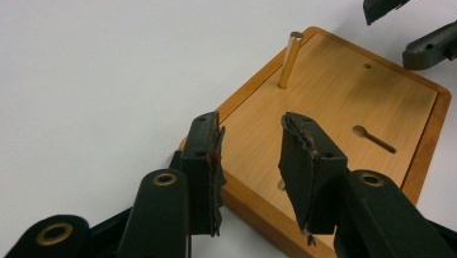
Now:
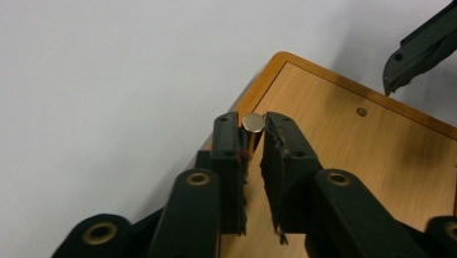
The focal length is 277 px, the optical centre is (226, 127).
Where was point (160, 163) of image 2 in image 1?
[223, 85]
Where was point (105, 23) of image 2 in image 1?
[186, 1]
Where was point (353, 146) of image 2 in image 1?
[358, 83]
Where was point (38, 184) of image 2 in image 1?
[144, 86]
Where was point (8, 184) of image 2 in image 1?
[125, 84]
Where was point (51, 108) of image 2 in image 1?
[151, 47]
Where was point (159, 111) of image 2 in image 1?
[223, 56]
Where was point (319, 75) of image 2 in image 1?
[339, 42]
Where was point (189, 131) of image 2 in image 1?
[244, 70]
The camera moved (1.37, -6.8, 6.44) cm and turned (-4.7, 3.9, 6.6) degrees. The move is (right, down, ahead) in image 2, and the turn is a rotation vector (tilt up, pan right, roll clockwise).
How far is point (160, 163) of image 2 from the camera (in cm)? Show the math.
Same point in image 1: (223, 85)
Lens distortion: small
With the camera's turn undone = (223, 85) rotated by (4.7, -3.9, -6.6) degrees = (198, 63)
Parallax in y = 63 − 163 = -100 px
Pixels from centre = 63 − 127 = -64 px
Depth = (focal length × move down − pixels from centre × move ahead) / parallax = (277 × (-6.8) − (-64) × 6.44) / (-100) = (-1883.6 − (-412.16)) / (-100) = -1471.44 / (-100) = 14.7 cm
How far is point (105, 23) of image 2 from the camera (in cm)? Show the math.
Same point in image 1: (186, 1)
Lens distortion: small
With the camera's turn undone = (186, 1) rotated by (4.7, -3.9, -6.6) degrees = (148, -23)
Parallax in y = -23 − 23 = -46 px
Pixels from centre = -23 − 127 = -150 px
Depth = (focal length × move down − pixels from centre × move ahead) / parallax = (277 × (-6.8) − (-150) × 6.44) / (-46) = (-1883.6 − (-966)) / (-46) = -917.6 / (-46) = 19.9 cm
